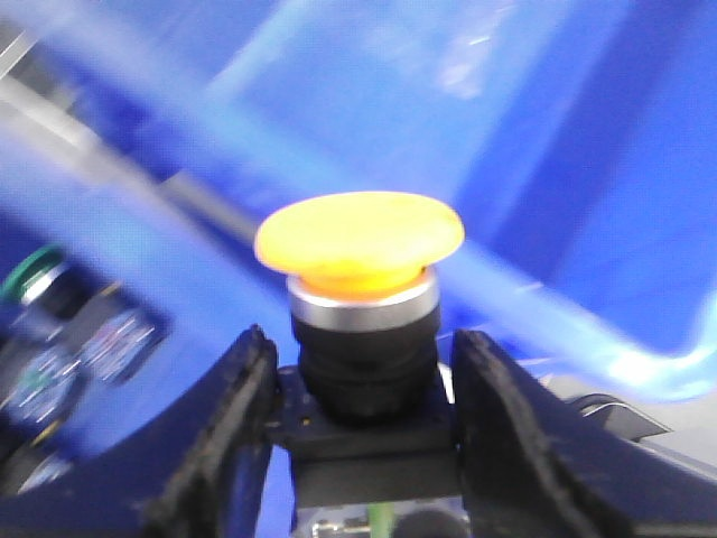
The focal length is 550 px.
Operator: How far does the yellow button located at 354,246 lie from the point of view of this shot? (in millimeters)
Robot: Around 86 mm.
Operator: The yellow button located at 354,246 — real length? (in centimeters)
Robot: Probably 3.5 cm.
